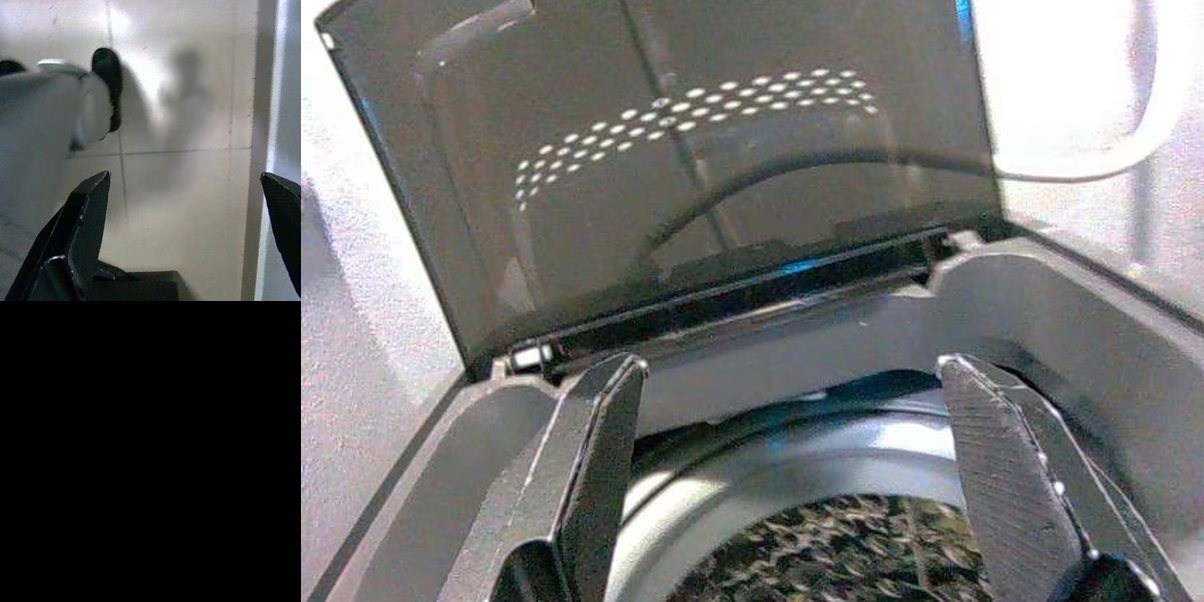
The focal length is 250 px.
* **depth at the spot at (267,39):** 53.5 cm
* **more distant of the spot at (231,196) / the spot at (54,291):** The spot at (231,196)
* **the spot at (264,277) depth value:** 63.2 cm
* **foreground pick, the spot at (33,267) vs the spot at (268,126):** The spot at (33,267)
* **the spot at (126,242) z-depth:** 71.3 cm
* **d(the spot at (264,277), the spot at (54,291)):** 70.6 cm
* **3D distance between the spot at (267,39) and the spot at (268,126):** 19.1 cm
